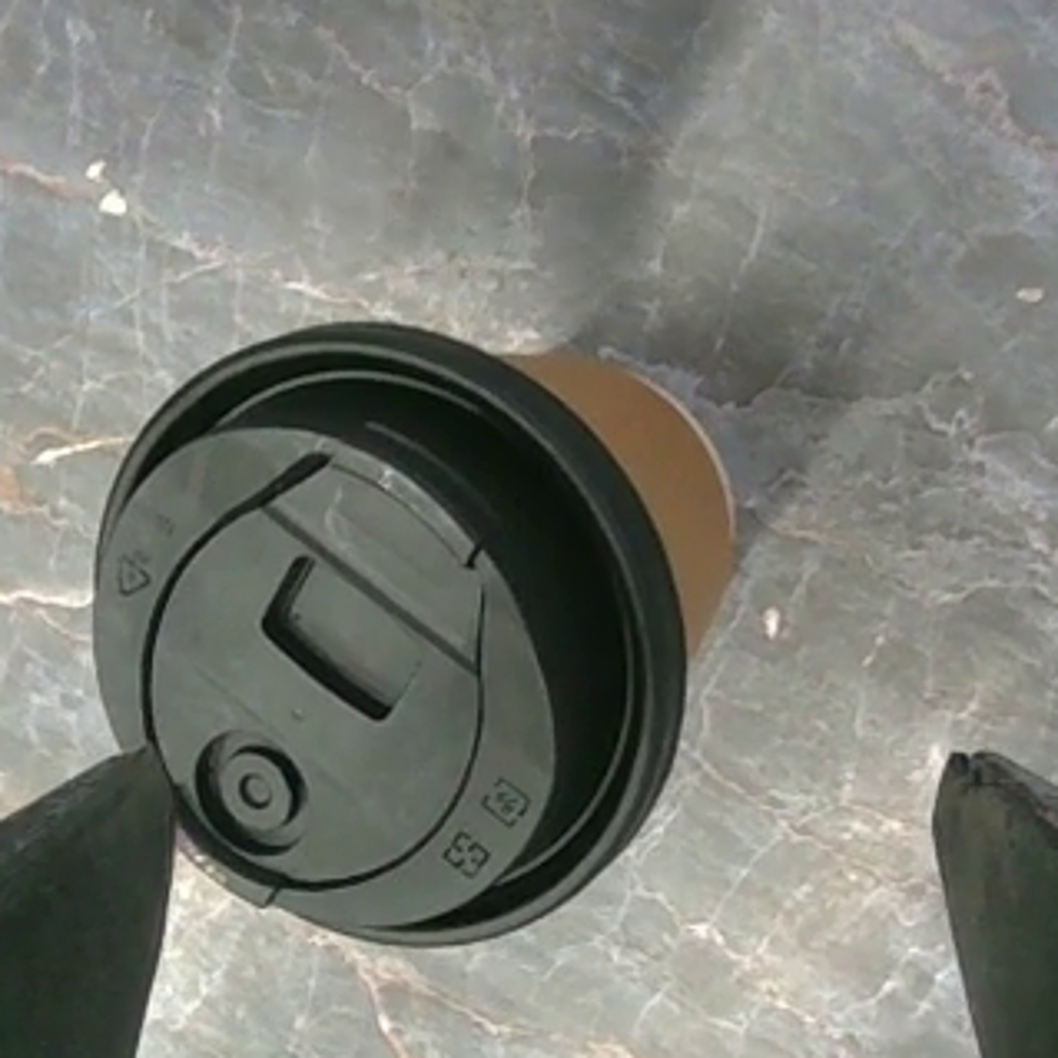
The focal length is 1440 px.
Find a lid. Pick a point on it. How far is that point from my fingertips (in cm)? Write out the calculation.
Where the fingertips would meet: pixel (551, 783), depth ≈ 15.0 cm
Lid: pixel (393, 664), depth ≈ 18.6 cm
Forward = object depth - fingertip depth = 18.6 - 15.0 = 3.6 cm
Right of the fingertips ≈ -2.1 cm
Down from the fingertips ≈ -1.1 cm
Straight-line distance = sqrt(forward^2 + right^2 + down^2) = sqrt(3.6^2 + (-2.1)^2 + (-1.1)^2) = 4.3 cm
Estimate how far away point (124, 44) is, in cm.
28.9
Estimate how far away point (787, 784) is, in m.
0.282
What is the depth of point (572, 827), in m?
0.190
